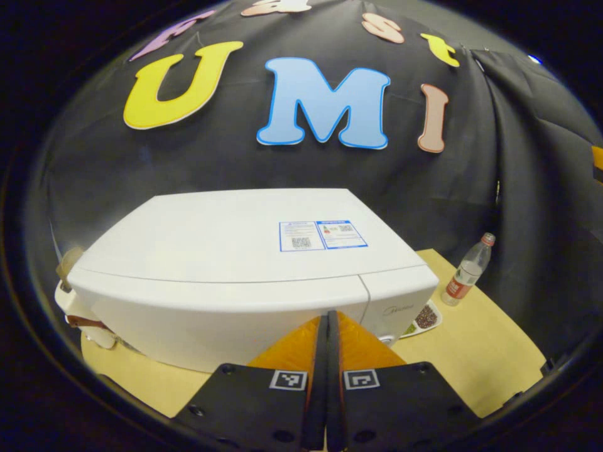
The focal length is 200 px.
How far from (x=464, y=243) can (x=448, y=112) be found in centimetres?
72.4

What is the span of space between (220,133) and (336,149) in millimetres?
314

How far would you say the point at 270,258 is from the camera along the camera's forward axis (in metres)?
0.185

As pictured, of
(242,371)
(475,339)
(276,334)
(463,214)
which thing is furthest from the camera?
(463,214)

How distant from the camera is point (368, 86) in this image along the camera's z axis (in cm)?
43.0

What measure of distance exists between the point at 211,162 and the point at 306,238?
0.384 metres

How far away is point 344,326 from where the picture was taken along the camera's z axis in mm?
119

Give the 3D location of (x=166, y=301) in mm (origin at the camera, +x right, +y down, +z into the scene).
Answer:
(-113, 68, 125)

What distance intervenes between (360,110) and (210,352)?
2.183 ft

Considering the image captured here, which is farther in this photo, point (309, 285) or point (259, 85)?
point (259, 85)

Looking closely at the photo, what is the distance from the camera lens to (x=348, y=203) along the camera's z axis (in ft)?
1.068

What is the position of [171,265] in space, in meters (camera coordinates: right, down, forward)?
(-0.131, 0.042, 0.165)

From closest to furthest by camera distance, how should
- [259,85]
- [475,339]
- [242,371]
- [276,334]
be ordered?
[242,371]
[276,334]
[475,339]
[259,85]

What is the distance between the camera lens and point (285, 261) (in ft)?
0.595

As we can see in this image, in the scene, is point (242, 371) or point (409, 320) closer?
point (242, 371)

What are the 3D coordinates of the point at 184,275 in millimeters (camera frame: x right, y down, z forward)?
(-107, 49, 154)

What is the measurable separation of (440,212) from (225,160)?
798mm

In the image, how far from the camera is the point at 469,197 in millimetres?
652

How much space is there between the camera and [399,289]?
0.145m

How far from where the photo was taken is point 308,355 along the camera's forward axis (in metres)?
0.086

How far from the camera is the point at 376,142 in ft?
1.700

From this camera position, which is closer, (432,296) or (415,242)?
(432,296)

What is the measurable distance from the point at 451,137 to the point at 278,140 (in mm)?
643
